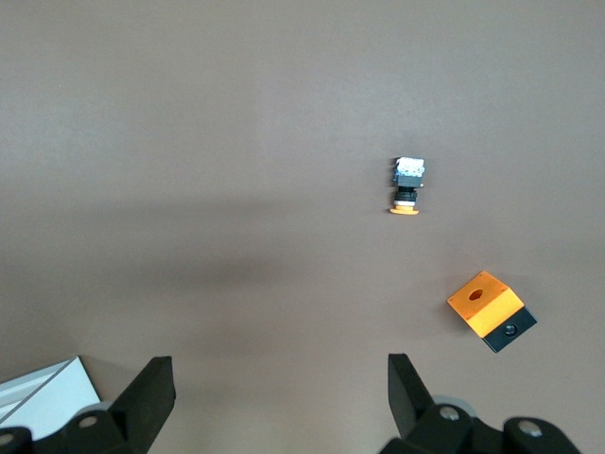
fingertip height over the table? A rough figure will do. I'd estimate 38 centimeters.
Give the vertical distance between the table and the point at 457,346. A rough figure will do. It's 0 centimeters up.
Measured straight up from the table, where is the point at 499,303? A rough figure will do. Its height is 8 centimeters.
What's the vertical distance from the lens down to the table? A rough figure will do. It's 52 centimeters up.
